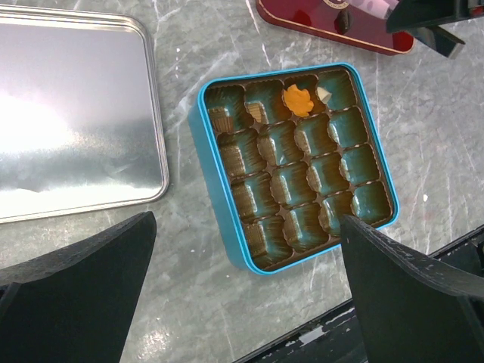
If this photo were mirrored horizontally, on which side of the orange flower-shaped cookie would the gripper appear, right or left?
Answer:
right
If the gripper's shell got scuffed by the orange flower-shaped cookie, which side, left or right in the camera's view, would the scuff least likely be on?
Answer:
left
